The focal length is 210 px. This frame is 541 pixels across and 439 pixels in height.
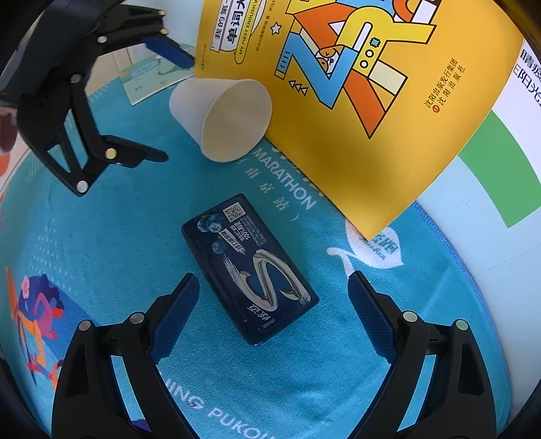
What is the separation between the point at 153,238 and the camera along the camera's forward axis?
14.6 centimetres

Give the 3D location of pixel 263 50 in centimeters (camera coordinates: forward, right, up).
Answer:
(13.9, -0.9, 15.2)

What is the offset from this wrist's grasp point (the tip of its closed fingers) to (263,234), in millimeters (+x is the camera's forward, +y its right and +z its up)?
(1, -7, 28)

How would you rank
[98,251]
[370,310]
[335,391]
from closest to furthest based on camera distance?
1. [370,310]
2. [335,391]
3. [98,251]

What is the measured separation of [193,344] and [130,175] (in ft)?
0.549

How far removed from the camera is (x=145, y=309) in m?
0.122

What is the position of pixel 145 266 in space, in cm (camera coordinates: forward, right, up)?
(13.6, -9.8, -3.5)

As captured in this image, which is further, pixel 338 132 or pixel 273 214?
pixel 273 214

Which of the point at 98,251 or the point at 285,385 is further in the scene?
the point at 98,251

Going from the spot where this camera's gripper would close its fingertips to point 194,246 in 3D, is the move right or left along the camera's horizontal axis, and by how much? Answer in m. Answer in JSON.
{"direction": "left", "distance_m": 0.051}

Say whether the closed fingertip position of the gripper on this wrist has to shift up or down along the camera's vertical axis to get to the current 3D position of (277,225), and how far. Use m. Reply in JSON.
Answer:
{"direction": "up", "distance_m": 0.033}

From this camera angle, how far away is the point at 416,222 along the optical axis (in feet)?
0.532

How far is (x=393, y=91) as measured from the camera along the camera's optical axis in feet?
0.288

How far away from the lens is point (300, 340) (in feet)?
0.397

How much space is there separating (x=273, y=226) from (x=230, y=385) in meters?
0.122

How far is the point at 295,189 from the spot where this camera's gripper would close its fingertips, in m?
0.075

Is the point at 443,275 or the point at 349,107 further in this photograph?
the point at 443,275

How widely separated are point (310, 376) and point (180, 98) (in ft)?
0.807

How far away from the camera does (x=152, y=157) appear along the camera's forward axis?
125mm

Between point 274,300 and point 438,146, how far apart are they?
0.129 metres

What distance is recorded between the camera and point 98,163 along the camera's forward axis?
0.295ft

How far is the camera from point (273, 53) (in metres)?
0.135

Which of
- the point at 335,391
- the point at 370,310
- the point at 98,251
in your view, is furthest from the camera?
the point at 98,251

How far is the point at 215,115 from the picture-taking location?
5.23 inches

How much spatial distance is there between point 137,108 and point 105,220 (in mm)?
179

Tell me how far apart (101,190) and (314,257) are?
21.9cm

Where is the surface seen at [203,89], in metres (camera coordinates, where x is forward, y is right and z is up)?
(0.136, -0.056, 0.105)
